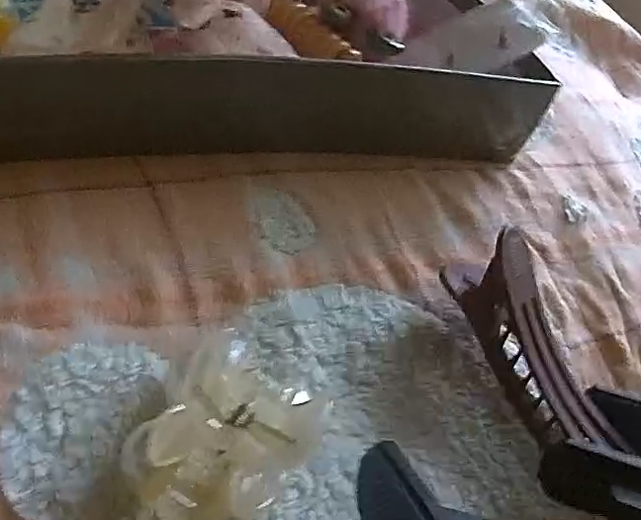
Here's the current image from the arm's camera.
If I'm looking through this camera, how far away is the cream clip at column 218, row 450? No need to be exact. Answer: Roughly 5 inches.
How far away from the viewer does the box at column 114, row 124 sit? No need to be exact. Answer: Roughly 6 inches.
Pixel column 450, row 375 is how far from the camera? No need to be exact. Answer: Roughly 7 inches.
